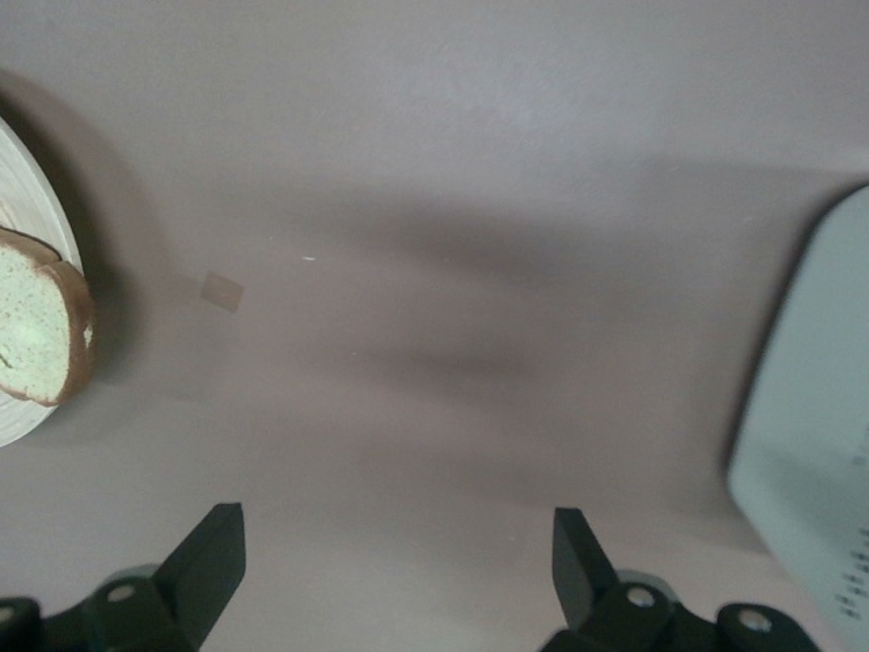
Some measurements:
**Question:** Splitting the image down the middle and listing items per half, on which half's list, left or right, does the plate at column 31, row 211 appear?
**Answer:** left

**Question:** Would panning the wrist camera slightly left bring the plate at column 31, row 211 nearer the image centre?
**Answer:** yes

